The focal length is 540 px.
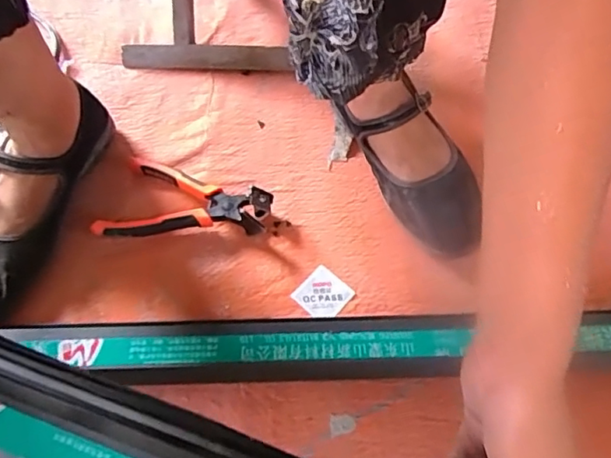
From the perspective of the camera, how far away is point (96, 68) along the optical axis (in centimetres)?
66.2

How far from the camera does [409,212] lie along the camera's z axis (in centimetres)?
51.3

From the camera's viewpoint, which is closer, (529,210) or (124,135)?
(529,210)

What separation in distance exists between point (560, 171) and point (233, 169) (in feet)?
1.225

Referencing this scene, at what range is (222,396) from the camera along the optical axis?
45.8 cm

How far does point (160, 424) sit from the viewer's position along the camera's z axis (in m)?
0.346

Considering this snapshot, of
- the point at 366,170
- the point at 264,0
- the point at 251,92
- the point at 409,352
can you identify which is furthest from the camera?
the point at 264,0

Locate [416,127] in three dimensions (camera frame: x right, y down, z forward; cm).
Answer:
(11.4, -10.5, 53.3)

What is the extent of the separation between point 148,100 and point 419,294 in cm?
38.7

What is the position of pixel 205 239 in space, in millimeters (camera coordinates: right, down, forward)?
(-99, 7, 542)

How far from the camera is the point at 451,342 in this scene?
0.409 m

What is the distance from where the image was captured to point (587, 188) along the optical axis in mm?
277

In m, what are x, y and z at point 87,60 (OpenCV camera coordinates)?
(-0.274, -0.216, 0.670)

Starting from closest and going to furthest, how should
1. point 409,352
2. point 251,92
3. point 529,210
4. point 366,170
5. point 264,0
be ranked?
point 529,210 → point 409,352 → point 366,170 → point 251,92 → point 264,0

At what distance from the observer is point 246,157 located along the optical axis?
0.585 m

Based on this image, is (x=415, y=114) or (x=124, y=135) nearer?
(x=415, y=114)

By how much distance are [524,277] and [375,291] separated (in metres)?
0.212

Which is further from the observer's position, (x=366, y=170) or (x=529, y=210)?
(x=366, y=170)

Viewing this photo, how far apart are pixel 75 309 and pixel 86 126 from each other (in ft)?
0.617

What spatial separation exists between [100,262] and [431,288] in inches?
12.47

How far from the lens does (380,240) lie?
1.733 feet

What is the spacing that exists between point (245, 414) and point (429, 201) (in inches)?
9.76

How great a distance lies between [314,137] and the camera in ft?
1.960
